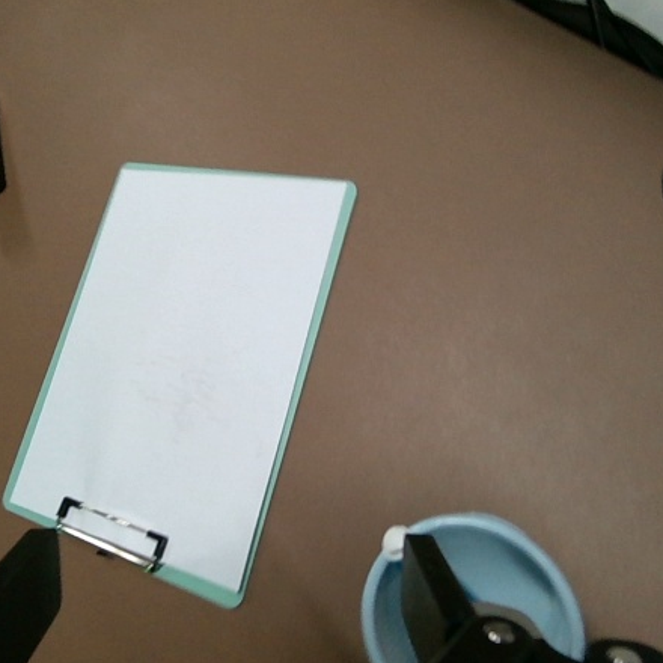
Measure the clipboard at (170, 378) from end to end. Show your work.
True size ≈ 30.3 cm
Endpoints: (120, 556), (230, 172)
Apparent size = √((230 − 120)² + (556 − 172)²) = 399 px
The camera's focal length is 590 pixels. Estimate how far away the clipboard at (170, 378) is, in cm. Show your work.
Depth = focal length × true size ÷ apparent size = 590 × 30.3 ÷ 399 = 44.8 cm
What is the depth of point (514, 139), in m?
0.395
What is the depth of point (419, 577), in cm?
12.8
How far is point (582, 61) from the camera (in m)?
0.393
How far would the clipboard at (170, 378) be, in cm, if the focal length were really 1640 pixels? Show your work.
Depth = focal length × true size ÷ apparent size = 1640 × 30.3 ÷ 399 = 124.5 cm
